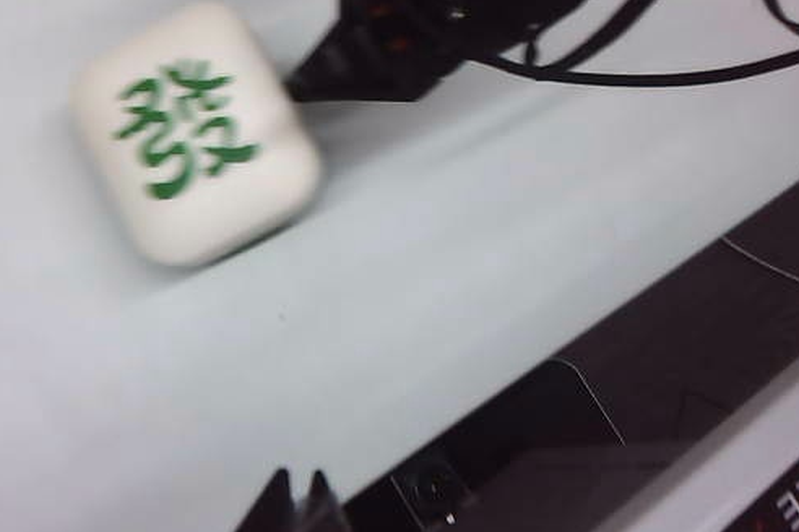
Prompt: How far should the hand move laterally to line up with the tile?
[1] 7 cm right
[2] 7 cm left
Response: 2

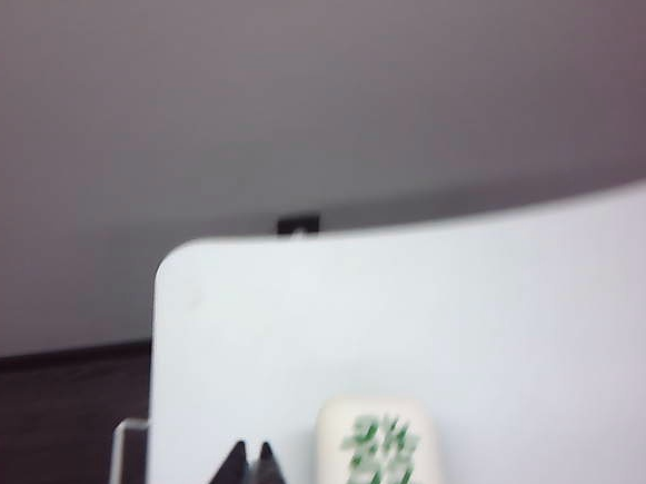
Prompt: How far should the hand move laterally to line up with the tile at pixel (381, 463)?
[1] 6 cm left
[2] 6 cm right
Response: 2

